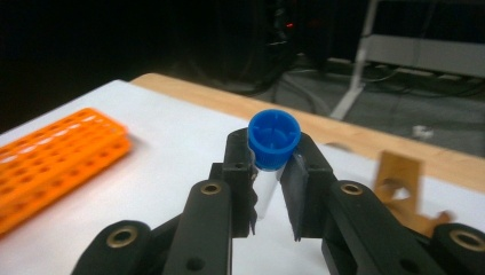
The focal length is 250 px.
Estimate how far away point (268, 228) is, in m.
0.280
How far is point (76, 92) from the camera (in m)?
1.118
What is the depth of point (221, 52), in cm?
156.9
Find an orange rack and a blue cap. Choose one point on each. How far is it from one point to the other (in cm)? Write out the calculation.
Orange rack: at (53, 158), depth ~ 32.7 cm
Blue cap: at (273, 128), depth ~ 9.2 cm
Gap in the image plane ~ 26.4 cm
Depth gap = 32.7 - 9.2 = 23.5 cm
Distance = sqrt(gap in the image plane**2 + depth gap**2) = sqrt(26.4**2 + 23.5**2) = 35.3 cm
